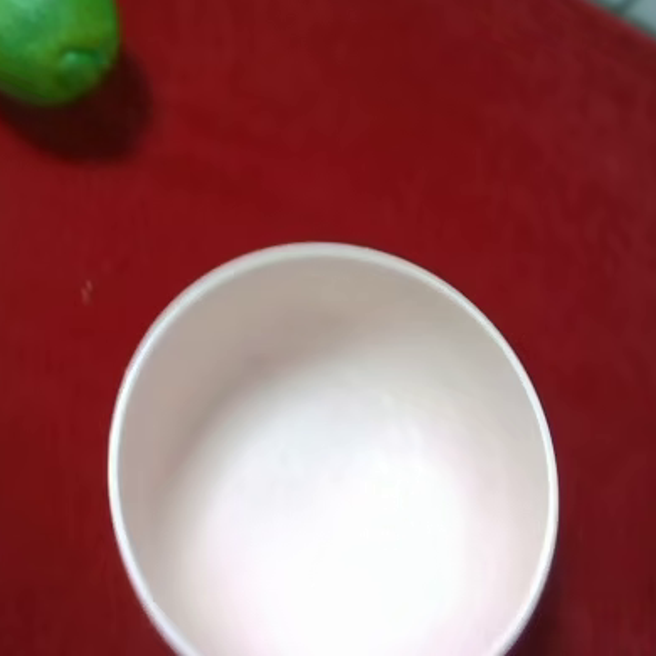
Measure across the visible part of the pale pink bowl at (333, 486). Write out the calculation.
Physical span ≈ 14.7 cm
Edge pixels: (110, 449), (552, 449)
Span in pixels = 552 - 110 = 442 px
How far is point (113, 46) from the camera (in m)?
0.402
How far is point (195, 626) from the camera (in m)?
0.319
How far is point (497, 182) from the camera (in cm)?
46.2
